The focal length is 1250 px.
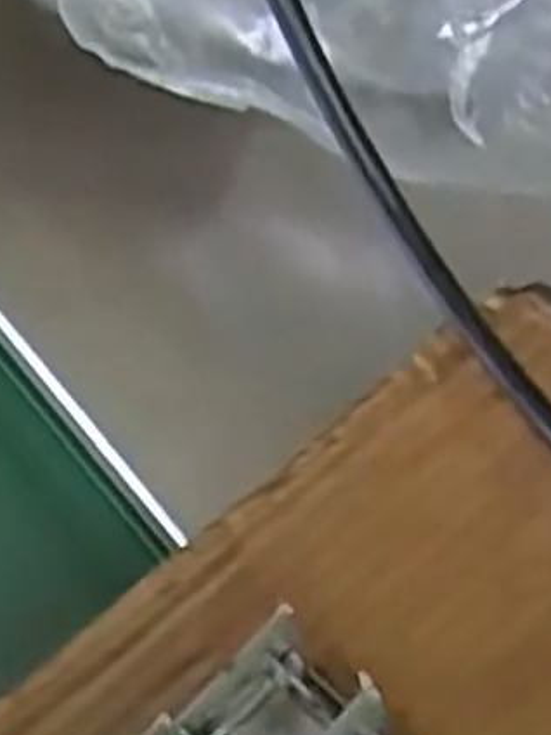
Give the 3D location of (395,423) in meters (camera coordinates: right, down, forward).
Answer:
(0.028, 0.013, 0.288)

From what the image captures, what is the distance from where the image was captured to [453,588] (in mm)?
266

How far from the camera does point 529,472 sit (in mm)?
276

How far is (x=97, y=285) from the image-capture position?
2.231ft

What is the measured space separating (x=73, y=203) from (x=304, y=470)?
38.4 cm

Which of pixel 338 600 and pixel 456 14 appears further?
pixel 456 14

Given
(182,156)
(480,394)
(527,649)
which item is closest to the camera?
(527,649)

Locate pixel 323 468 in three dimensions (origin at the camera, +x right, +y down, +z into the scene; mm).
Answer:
(11, 23, 285)

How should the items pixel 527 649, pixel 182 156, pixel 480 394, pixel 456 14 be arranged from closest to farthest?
pixel 527 649
pixel 480 394
pixel 456 14
pixel 182 156

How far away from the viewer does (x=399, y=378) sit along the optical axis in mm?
295

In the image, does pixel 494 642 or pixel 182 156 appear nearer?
pixel 494 642

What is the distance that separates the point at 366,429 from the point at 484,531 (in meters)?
0.036

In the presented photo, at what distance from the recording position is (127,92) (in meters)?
0.587

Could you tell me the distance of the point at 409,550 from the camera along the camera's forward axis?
27.2 cm

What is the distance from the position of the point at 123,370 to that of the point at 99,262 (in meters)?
0.071

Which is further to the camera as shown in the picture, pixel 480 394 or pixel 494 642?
pixel 480 394

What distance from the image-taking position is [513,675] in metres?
0.255

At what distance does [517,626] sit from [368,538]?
0.119 feet

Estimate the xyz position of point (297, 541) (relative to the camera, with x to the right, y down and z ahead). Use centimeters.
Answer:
(0.5, 3.8, 27.7)

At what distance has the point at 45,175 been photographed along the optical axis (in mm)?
622

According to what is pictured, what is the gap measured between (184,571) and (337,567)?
0.034 m

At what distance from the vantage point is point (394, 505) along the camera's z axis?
277 mm
